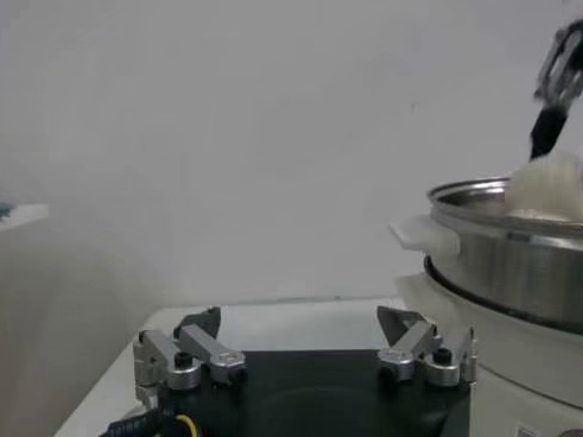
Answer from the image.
Pixel x=120, y=397 sits 453 mm from the camera.
In the real scene, pixel x=562, y=392 and pixel x=312, y=312 are separated by 416 mm, point to point.
The camera's distance to pixel x=173, y=75 comes out to 642 mm.
Taking pixel x=562, y=392 as the reference, pixel x=144, y=203 is farther away by 412 mm.
From the viewpoint of this photo, pixel x=158, y=116 is 655 mm away.
Along the camera's viewing axis, pixel x=184, y=302 is 723 mm out.
Pixel x=312, y=312 is at a depth of 659 mm.
Between pixel x=120, y=397 and pixel x=144, y=203, the distance is 339 mm.
